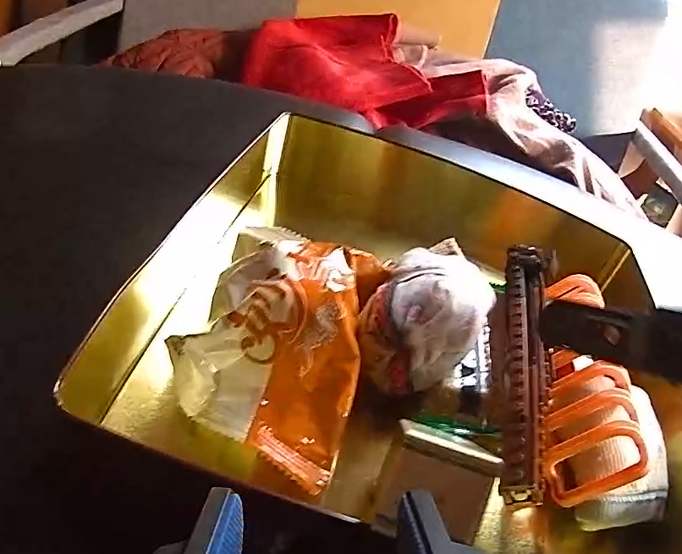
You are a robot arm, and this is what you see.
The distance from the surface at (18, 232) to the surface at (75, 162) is 0.096 meters.
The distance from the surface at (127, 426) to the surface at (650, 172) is 1.483 meters.
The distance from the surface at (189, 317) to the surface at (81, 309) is 0.064 meters.
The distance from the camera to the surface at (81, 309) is 0.260 meters.
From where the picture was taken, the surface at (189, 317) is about 0.258 meters away.
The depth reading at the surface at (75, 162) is 0.372 meters.
